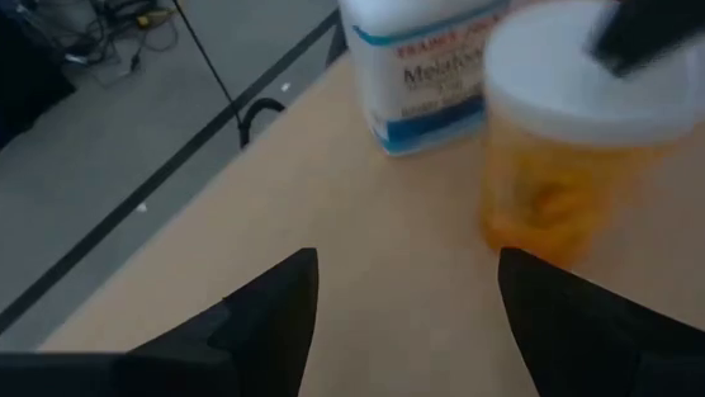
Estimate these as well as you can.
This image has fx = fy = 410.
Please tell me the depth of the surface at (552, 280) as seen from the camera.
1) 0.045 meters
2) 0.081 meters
2
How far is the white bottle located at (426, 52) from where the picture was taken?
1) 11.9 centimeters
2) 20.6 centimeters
1
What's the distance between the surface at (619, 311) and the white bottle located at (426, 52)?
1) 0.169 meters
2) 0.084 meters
2
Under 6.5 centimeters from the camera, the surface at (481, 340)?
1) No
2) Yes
1
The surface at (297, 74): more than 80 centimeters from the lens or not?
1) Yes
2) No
1
